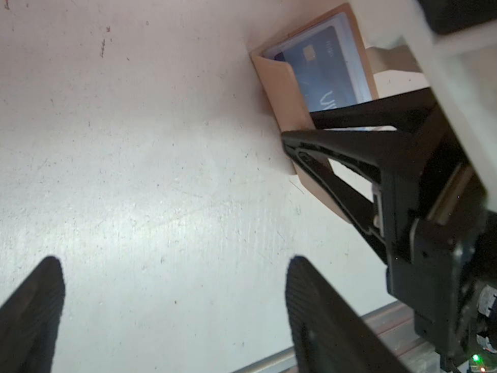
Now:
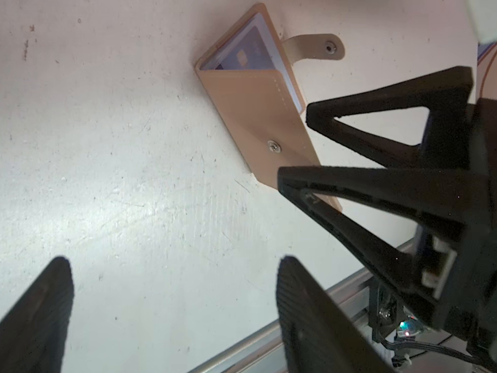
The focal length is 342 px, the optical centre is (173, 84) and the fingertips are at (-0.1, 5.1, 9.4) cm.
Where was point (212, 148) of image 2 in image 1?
[267, 147]
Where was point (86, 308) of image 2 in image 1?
[148, 288]
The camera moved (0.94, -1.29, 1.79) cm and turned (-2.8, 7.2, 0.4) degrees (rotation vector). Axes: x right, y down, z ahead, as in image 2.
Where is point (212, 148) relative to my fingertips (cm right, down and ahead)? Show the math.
Match in image 1: (267, 147)
Lens distortion: small
Corrected for the turn = (267, 147) rotated by (2.8, -7.2, -0.4) degrees = (222, 128)
Disparity in y = 128 - 148 = -20 px
Pixels from centre = 128 - 84 = 44 px
Depth = (focal length * move down - pixels from centre * move ahead) / disparity = (342 * (-1.29) - 44 * 1.79) / (-20) = (-441.18 - 78.76) / (-20) = -519.94 / (-20) = 26.0 cm
Right of the camera ~ 3.0 cm
Down from the camera ~ 4.5 cm
Offset = (right, down, depth) - fingertips = (3.0, 4.5, 26.0) - (-0.1, 5.1, 9.4) = (3.1, -0.6, 16.6) cm
If I closed now, would that point be between the fingertips? no
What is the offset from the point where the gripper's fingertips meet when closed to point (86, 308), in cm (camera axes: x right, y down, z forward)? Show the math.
Match in image 1: (148, 288)
Lens distortion: small
Corrected for the turn = (148, 288) rotated by (2.8, -7.2, -0.4) degrees = (107, 269)
Disparity in y = 269 - 308 = -39 px
Pixels from centre = 269 - 84 = 185 px
Depth = (focal length * move down - pixels from centre * move ahead) / disparity = (342 * (-1.29) - 185 * 1.79) / (-39) = (-441.18 - 331.15) / (-39) = -772.33 / (-39) = 19.8 cm
Right of the camera ~ -5.0 cm
Down from the camera ~ 12.2 cm
Offset = (right, down, depth) - fingertips = (-5.0, 12.2, 19.8) - (-0.1, 5.1, 9.4) = (-4.9, 7.1, 10.4) cm
If I closed now, would that point be between the fingertips? no
